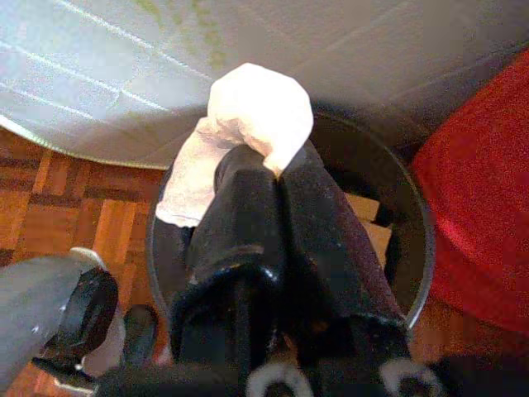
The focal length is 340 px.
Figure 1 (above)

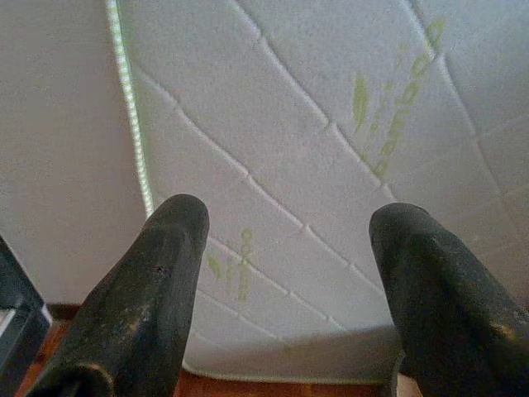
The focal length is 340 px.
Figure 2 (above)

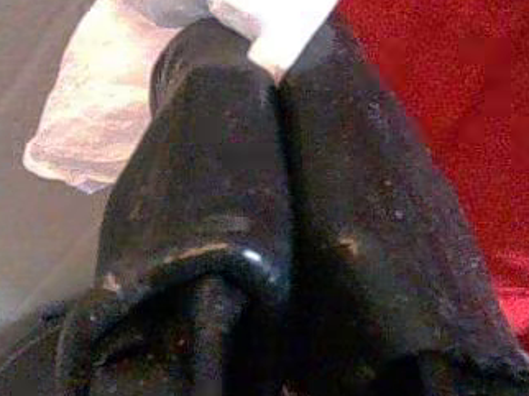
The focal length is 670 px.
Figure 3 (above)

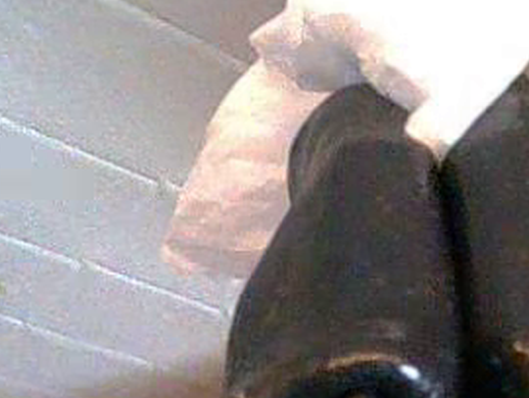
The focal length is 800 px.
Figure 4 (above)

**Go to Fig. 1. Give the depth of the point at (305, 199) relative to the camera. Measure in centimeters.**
approx. 6.3 centimetres

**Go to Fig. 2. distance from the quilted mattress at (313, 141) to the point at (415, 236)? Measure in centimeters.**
approx. 29.2 centimetres

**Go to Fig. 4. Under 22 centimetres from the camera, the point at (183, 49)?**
no

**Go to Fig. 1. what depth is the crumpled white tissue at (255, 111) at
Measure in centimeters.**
approx. 7.4 centimetres

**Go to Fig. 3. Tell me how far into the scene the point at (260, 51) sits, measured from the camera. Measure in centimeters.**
approx. 7.0 centimetres

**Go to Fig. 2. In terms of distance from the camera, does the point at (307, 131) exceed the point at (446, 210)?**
no

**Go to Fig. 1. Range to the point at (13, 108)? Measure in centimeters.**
approx. 43.6 centimetres

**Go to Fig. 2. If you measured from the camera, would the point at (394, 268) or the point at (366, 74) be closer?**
the point at (394, 268)

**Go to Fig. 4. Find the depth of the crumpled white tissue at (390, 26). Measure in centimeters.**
approx. 7.4 centimetres

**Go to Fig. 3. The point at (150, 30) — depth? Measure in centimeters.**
approx. 9.6 centimetres

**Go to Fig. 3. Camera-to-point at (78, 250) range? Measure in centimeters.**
approx. 44.4 centimetres

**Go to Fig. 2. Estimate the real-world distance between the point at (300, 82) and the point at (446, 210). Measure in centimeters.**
approx. 26.1 centimetres

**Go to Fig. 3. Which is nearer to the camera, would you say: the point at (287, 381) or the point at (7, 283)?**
the point at (287, 381)

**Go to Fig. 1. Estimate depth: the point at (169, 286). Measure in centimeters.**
approx. 34.6 centimetres

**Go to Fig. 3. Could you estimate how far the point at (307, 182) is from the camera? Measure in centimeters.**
approx. 5.9 centimetres

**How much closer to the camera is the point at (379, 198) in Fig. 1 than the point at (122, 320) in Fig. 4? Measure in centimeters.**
21.8 centimetres

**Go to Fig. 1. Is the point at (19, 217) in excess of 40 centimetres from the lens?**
yes

